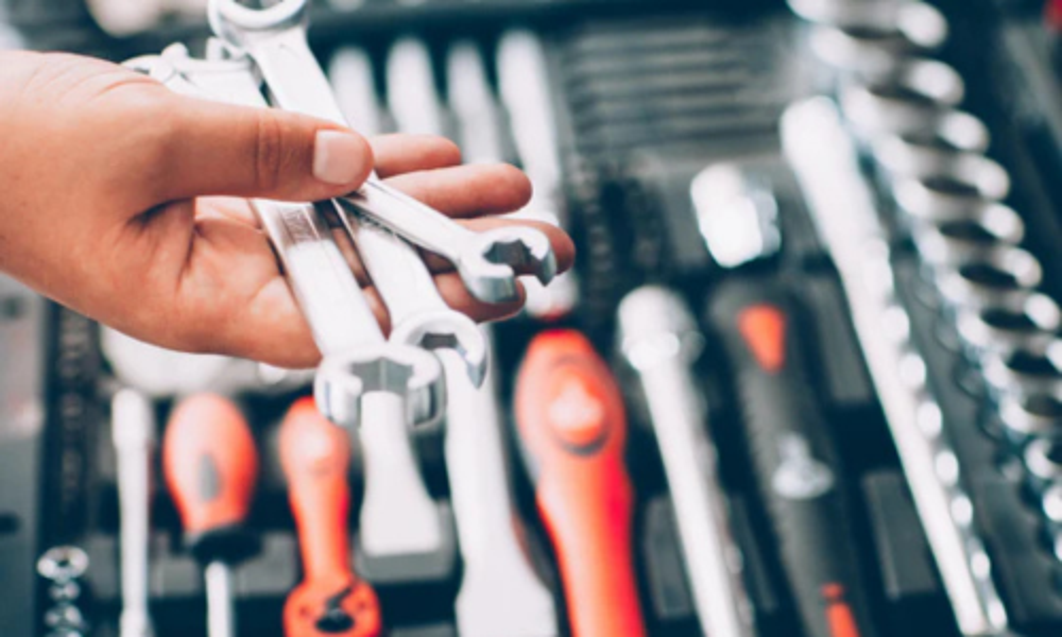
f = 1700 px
[request] How far away from the viewer does the wrench seen at x=315, y=270 sit?
[reply] about 55cm
[request] What's the distance between the tool handle seen at x=317, y=489 and the wrench seen at x=315, y=270?
[reply] about 17cm
[request] delta depth the spot at pixel x=999, y=412 vs the spot at pixel x=383, y=355?
[reply] about 22cm
